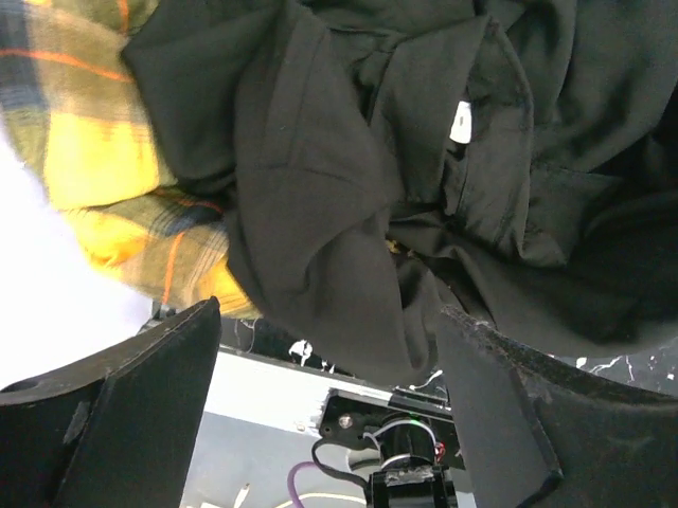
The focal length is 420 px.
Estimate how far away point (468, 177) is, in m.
0.255
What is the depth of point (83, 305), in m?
0.314
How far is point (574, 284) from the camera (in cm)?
27.7
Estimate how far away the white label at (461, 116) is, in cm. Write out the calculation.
True size: about 2.5 cm
Endpoints: (460, 142), (463, 102)
Apparent size = sqrt((463 - 460)^2 + (142 - 102)^2) = 40 px
Distance from the camera = focal length * true size / apparent size = 420 * 2.5 / 40 = 26.2 cm
